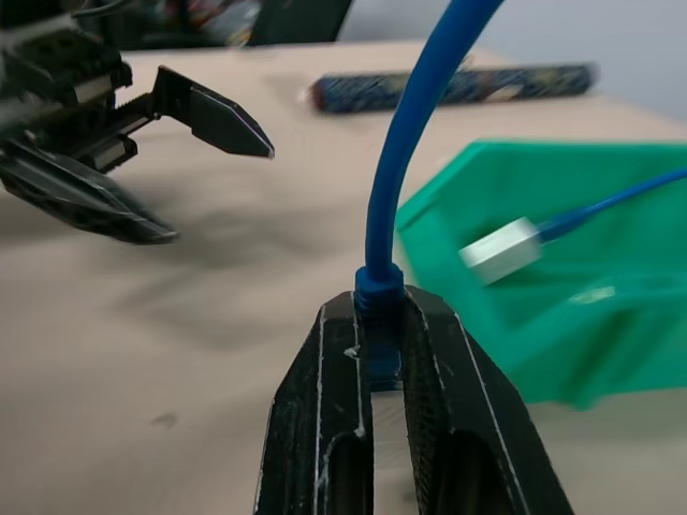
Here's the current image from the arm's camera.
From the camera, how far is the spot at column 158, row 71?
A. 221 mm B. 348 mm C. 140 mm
A
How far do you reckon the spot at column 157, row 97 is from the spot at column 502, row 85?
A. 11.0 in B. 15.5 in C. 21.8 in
B
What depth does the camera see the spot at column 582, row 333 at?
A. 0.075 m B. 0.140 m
B
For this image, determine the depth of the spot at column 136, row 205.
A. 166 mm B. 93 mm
A
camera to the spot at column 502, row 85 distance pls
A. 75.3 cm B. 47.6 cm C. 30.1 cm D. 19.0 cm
B
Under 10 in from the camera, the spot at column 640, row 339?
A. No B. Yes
B
